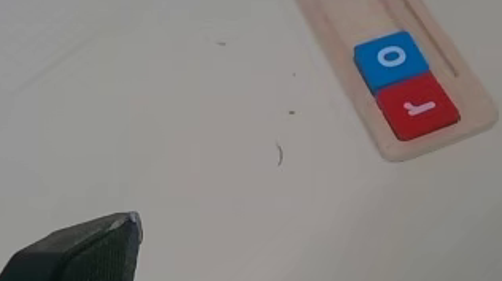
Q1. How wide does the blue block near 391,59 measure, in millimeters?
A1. About 32 millimeters

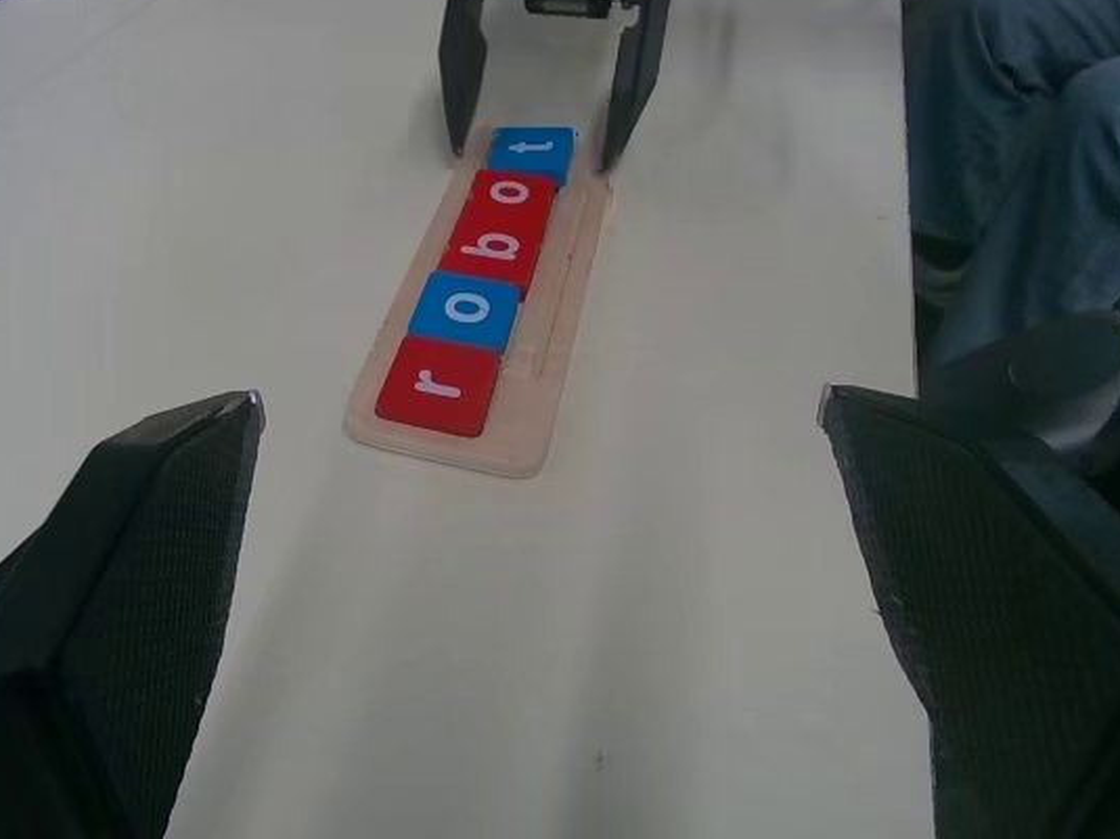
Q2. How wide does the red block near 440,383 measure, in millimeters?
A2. About 29 millimeters

